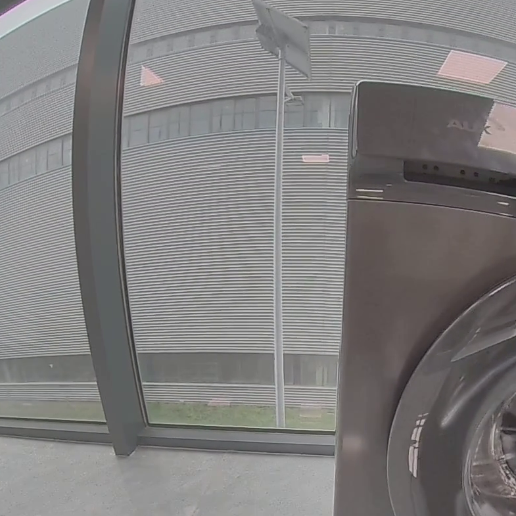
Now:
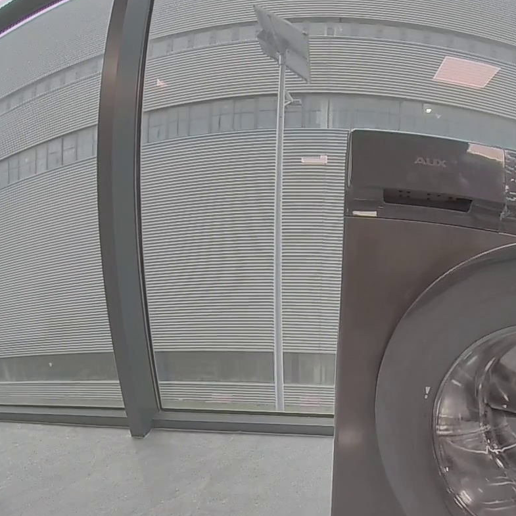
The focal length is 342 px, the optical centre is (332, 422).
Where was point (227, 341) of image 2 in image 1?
[218, 351]
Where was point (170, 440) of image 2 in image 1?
[157, 459]
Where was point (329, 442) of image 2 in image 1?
[329, 460]
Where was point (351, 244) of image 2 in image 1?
[356, 235]
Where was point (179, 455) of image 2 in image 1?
[165, 477]
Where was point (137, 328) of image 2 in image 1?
[120, 337]
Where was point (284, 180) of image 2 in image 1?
[284, 178]
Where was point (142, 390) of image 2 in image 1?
[126, 403]
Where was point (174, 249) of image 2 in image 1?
[159, 249]
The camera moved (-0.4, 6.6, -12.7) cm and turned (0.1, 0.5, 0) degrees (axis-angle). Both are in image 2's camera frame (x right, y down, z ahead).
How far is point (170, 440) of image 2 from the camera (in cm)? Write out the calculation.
Same point in image 1: (157, 459)
Lens distortion: too large to triangulate
Estimated depth ≈ 128.0 cm
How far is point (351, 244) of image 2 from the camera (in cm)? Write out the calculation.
Same point in image 1: (356, 235)
Lens distortion: too large to triangulate
Estimated depth ≈ 43.5 cm
